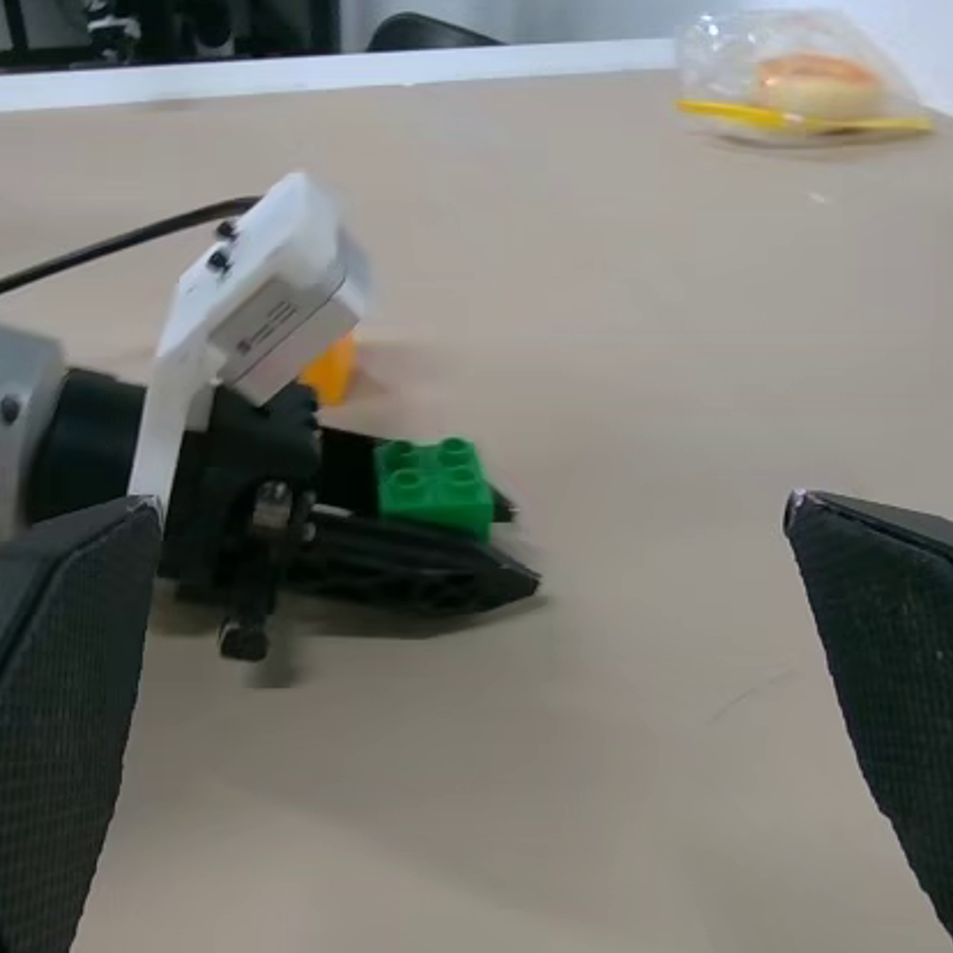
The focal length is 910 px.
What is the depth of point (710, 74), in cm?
70.2
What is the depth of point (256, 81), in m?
0.756
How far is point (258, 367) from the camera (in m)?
0.214
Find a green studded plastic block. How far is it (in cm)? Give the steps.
Position in the image: (433, 486)
Endpoints: (378, 489), (489, 489)
Span in the image = 489 - 378 = 111 px
Actual span ≈ 3.2 cm
Distance from the camera = focal length × actual span / span in the image = 910 × 3.2 / 111 = 26.2 cm
